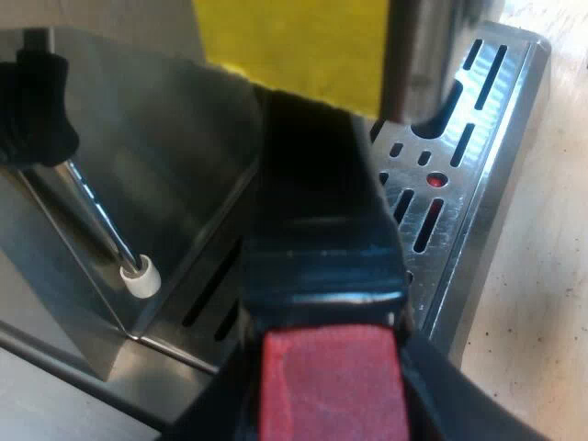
The picture puts point (96, 96) at a depth of 17.0 centimeters.
Along the camera's viewing axis, point (469, 194) is 28.2 centimeters out.
Between point (203, 413) and point (121, 88), the one lying at greater depth is point (121, 88).
The range from the camera to point (473, 312) is 26.5 centimeters.
